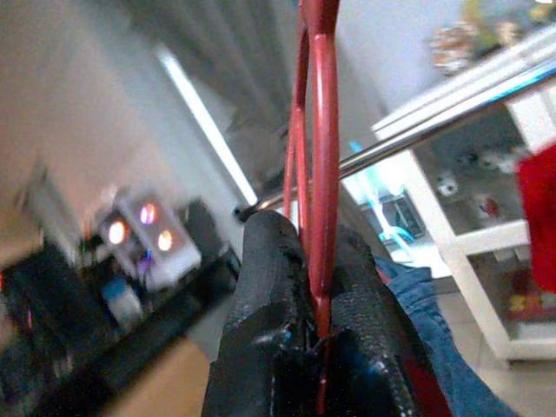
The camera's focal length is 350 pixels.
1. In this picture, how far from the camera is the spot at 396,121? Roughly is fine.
0.93 m
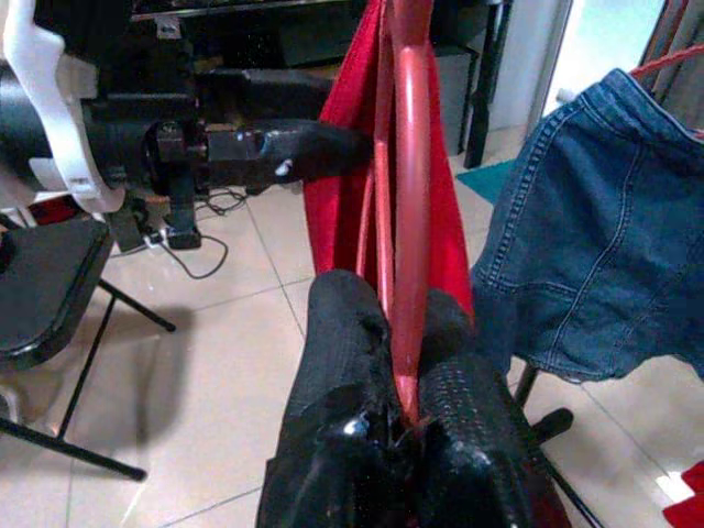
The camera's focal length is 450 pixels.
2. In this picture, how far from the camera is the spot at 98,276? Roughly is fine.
0.84 m
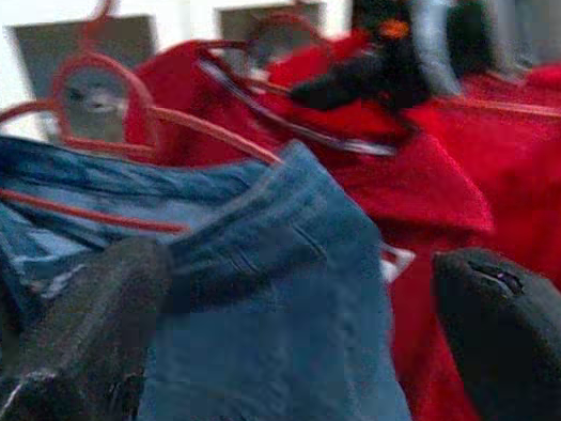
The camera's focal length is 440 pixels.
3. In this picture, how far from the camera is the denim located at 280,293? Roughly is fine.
0.29 m
